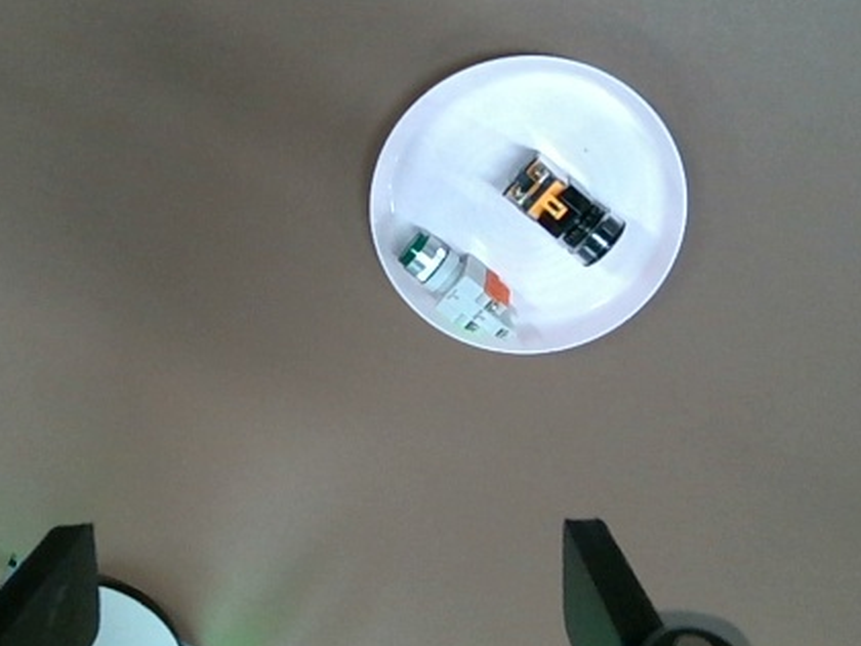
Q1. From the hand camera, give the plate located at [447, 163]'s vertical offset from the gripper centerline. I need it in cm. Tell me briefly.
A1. A correction of 7.3 centimetres up.

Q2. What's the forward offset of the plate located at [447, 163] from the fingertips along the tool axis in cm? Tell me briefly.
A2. Roughly 32.5 centimetres ahead of the tips.

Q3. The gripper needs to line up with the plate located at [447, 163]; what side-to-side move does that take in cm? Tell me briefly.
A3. Just about 5.3 centimetres right.

